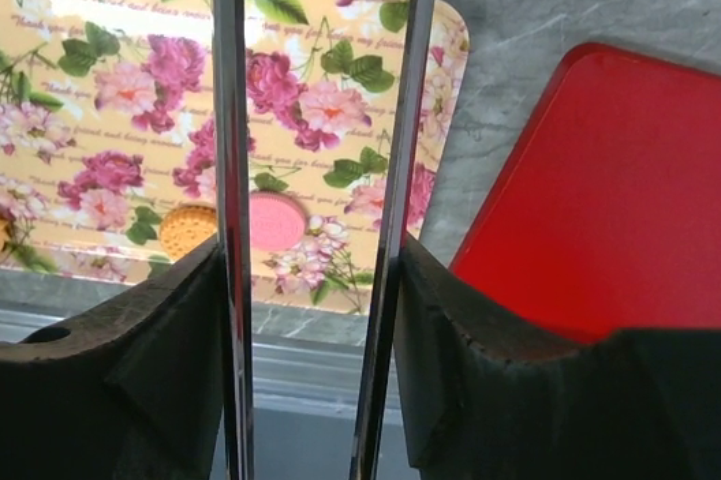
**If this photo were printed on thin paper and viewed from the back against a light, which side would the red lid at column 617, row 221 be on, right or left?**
left

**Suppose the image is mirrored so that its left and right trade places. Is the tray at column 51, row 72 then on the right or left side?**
right

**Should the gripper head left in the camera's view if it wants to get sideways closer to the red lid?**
no

